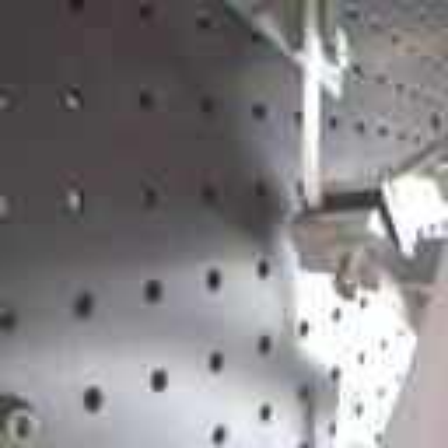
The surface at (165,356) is 0.0 in above the table.
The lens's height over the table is 4.5 in.
